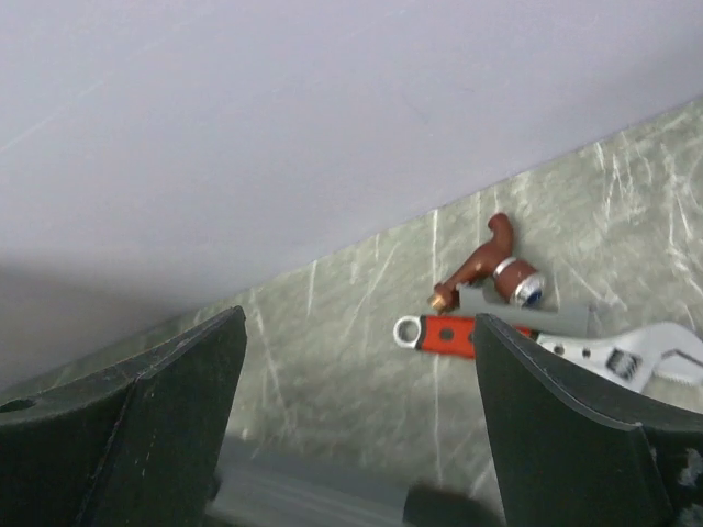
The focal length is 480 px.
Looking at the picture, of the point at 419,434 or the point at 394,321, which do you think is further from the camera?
the point at 394,321

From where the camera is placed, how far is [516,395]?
3.98 inches

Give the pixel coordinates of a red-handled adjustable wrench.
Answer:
(560, 346)

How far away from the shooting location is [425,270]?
475 mm

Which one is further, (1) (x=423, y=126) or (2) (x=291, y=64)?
(1) (x=423, y=126)

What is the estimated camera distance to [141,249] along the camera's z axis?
1.551 feet

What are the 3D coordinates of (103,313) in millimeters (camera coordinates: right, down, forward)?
(-301, 61, 593)

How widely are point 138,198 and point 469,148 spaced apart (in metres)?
0.279

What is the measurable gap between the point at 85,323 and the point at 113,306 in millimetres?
64

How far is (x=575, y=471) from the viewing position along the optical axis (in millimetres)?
71

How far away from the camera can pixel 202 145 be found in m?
0.351

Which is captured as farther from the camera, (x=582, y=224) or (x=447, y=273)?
(x=447, y=273)

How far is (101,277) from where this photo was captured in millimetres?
510

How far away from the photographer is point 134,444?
0.277ft

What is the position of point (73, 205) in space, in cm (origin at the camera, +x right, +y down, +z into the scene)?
(-22.2, -4.6, 39.0)

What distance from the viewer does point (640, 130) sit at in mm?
407

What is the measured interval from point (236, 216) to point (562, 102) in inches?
11.72

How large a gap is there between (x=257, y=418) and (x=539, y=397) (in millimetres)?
486
